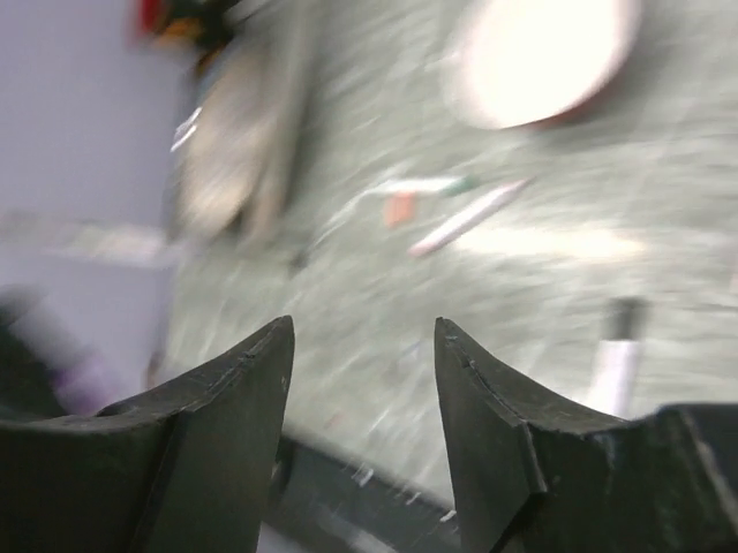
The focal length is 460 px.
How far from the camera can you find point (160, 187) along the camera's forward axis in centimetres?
76.1

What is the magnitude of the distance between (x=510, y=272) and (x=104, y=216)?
2.102ft

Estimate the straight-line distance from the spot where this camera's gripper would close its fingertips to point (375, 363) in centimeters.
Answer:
32.5

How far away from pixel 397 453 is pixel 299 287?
0.226 m

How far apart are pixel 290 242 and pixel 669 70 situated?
0.421 meters

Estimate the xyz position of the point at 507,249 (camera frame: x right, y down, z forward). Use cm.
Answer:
(11.1, -2.1, 38.5)

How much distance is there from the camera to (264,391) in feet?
0.369

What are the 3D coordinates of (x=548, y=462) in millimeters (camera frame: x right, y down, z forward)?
(18, 20, 49)

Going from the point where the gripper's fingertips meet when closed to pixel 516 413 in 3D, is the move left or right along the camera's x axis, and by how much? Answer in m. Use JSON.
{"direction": "right", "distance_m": 0.028}

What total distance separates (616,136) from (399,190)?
0.201 meters

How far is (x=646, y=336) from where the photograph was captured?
0.313 meters

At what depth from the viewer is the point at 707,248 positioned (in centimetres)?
29.5

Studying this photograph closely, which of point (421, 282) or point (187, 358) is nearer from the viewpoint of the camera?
point (421, 282)

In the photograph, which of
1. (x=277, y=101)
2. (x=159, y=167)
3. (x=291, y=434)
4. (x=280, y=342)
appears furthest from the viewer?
(x=159, y=167)

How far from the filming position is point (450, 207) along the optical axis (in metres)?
0.425

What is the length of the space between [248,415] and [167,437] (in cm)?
3.7

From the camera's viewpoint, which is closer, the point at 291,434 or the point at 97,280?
the point at 291,434

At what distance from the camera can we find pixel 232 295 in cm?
64.3

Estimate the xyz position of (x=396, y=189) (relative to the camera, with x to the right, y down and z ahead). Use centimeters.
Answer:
(1.9, -8.6, 46.6)

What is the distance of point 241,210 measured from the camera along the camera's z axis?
0.527 meters

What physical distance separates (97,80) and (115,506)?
809mm

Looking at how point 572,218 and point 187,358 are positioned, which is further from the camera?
point 187,358

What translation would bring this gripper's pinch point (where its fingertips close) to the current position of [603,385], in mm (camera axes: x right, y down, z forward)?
(169, 62, 176)

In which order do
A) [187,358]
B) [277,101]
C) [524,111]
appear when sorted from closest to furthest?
[524,111] < [277,101] < [187,358]

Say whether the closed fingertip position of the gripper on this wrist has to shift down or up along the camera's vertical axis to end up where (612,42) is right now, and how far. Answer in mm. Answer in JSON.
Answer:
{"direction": "up", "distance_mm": 167}

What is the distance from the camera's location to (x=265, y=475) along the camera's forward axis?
114mm

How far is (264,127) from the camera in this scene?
50.6 cm
